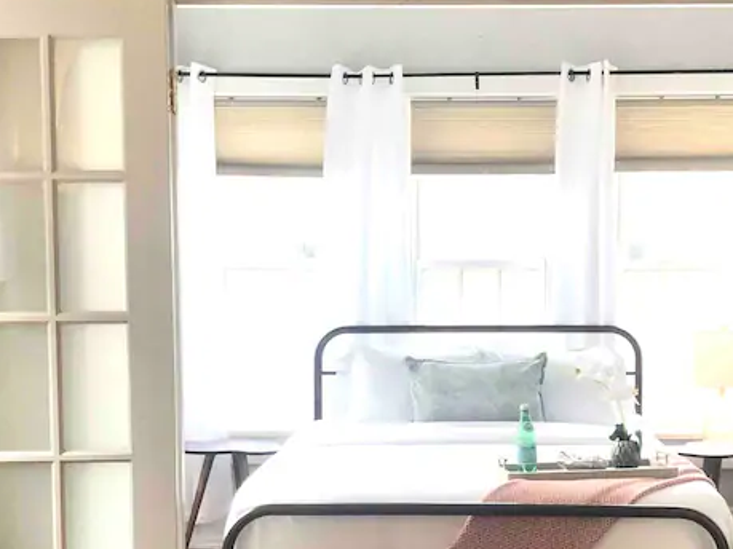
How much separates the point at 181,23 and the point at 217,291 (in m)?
1.36

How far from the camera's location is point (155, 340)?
2.79 meters

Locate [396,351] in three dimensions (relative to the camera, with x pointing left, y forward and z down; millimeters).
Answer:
(-152, 5650, 384)

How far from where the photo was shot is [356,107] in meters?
5.87

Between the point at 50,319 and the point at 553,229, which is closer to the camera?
the point at 50,319

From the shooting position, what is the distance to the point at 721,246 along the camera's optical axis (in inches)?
230

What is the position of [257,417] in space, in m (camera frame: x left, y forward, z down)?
(0.57, 6.05, 0.76)

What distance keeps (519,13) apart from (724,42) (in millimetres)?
1037

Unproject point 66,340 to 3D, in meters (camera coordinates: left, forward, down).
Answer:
(0.73, 2.83, 0.16)

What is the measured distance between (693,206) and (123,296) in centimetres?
383

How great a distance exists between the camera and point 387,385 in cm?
548

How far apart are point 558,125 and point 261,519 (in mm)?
2972

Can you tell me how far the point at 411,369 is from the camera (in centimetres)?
547

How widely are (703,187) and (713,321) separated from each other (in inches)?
27.3

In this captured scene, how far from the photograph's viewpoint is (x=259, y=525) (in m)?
3.54

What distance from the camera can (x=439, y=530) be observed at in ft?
11.5

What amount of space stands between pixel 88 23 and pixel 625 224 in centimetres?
371

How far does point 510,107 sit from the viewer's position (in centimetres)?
591

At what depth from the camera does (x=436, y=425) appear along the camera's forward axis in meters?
5.06

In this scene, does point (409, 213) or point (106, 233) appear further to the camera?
point (409, 213)

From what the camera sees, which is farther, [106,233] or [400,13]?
[400,13]
